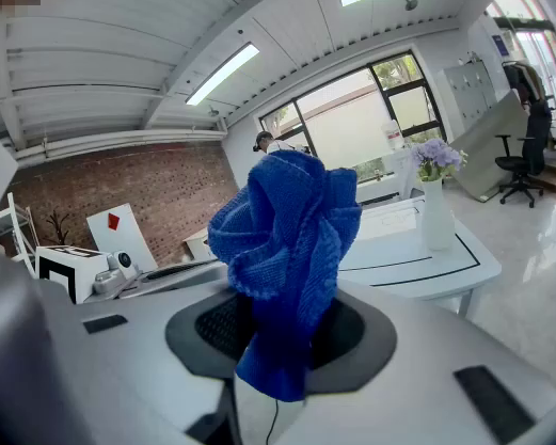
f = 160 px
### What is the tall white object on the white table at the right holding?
Light purple flowers

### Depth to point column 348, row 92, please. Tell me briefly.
2.36 meters or so.

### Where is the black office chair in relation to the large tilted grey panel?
The black office chair is next to the panel, on its right.

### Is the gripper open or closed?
Closed, on some fabric

